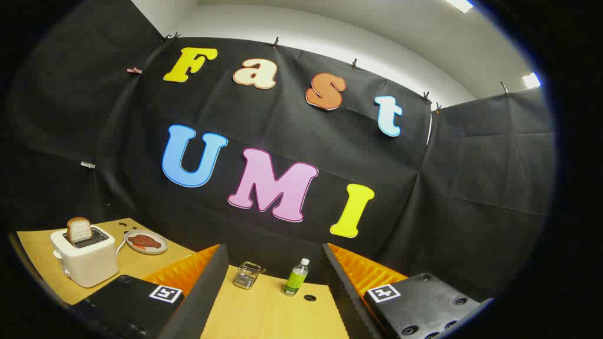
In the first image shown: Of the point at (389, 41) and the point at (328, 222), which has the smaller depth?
the point at (328, 222)
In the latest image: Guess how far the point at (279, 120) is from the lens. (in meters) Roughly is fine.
roughly 0.86 meters
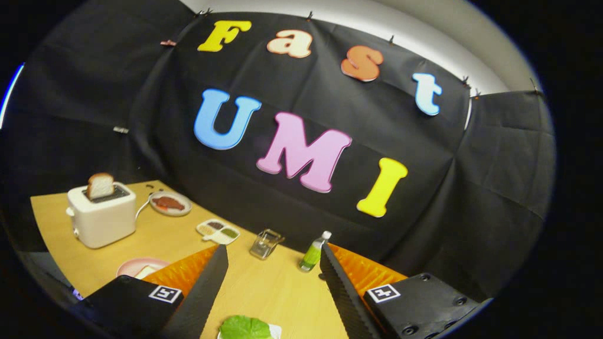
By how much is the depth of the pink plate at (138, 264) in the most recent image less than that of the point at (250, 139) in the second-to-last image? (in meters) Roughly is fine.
0.54 meters
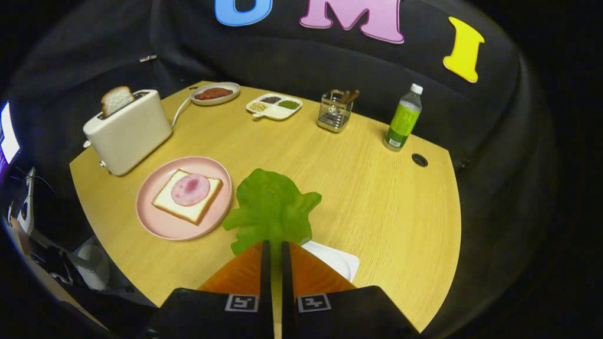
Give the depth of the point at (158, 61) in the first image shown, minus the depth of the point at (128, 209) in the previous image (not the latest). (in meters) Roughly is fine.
0.45 meters
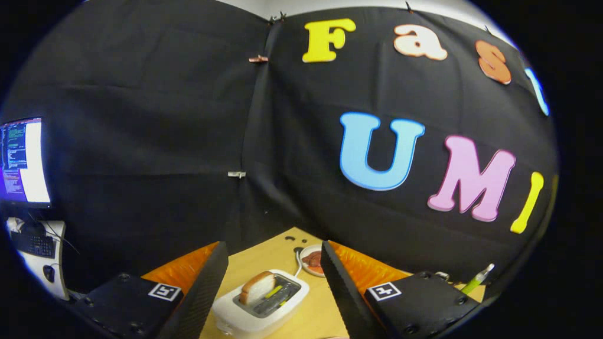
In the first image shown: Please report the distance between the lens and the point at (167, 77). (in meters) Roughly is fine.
roughly 0.83 meters
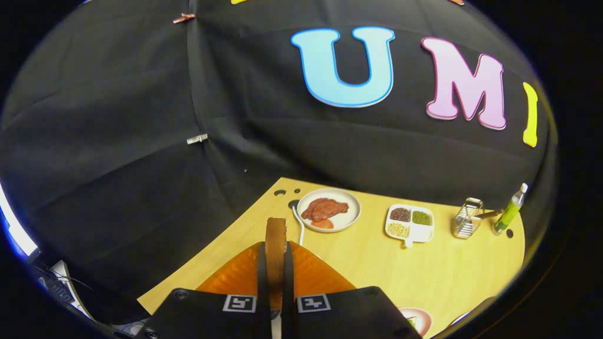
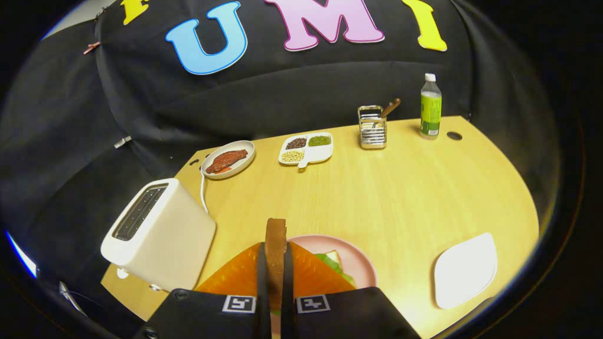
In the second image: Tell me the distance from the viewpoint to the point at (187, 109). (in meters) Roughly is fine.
roughly 0.86 meters
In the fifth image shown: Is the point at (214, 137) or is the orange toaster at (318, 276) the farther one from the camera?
the point at (214, 137)
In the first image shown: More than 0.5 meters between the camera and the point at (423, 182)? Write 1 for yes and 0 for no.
1
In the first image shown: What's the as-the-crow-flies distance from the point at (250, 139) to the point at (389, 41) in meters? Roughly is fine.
roughly 1.37 meters
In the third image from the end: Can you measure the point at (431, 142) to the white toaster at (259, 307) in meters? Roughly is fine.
roughly 0.74 meters
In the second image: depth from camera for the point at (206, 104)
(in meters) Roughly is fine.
roughly 0.85 meters
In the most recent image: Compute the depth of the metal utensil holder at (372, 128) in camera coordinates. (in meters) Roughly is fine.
roughly 0.50 meters
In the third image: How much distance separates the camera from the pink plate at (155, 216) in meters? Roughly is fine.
roughly 0.27 meters
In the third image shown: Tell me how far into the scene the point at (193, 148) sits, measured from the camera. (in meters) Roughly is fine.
roughly 0.45 meters
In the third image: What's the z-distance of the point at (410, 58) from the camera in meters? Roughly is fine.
roughly 0.45 meters
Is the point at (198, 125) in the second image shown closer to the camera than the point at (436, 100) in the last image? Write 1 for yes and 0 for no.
0
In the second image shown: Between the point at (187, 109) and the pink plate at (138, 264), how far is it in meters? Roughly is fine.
roughly 0.89 meters
